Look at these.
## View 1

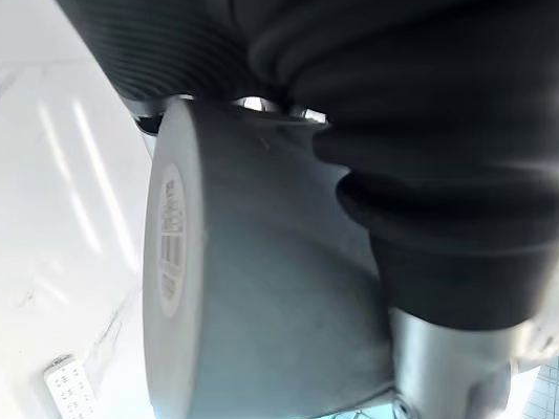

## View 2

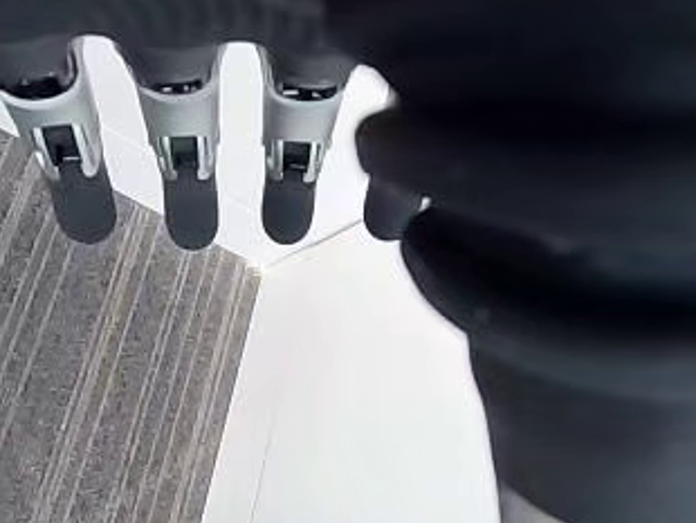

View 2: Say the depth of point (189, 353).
Estimated at 76.4 centimeters.

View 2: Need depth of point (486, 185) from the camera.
6.3 centimeters.

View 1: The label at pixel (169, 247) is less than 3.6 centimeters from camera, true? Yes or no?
No

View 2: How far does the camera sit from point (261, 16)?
8.7 centimeters.

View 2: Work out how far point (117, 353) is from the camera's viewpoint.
Approximately 71.2 centimeters.

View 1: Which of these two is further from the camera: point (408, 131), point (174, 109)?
Point (174, 109) lies farther out.

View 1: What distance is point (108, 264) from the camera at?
About 69.0 centimeters from the camera.

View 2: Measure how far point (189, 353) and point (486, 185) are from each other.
Around 73.6 centimeters.

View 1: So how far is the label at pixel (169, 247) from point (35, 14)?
I get 63.0 centimeters.

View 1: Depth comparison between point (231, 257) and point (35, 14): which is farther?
Point (35, 14) is further.

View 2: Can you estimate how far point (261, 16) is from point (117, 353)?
Approximately 68.1 centimeters.

